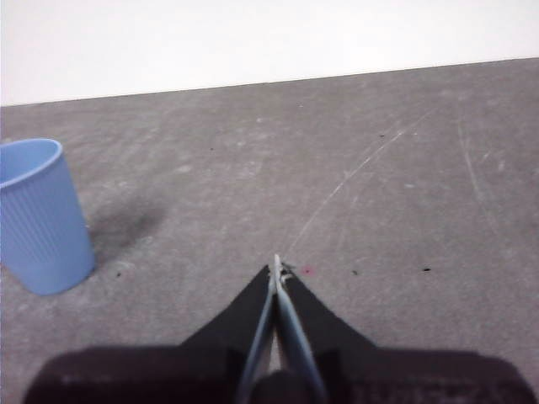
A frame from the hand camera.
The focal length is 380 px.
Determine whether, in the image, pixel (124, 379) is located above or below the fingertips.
below

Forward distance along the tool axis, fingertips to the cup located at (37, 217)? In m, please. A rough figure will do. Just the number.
0.13

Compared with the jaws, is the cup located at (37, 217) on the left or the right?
left

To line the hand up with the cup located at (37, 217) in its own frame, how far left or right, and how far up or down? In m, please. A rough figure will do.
0.17 to the left, 0.04 down

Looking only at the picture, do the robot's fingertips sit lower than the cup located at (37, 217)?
yes

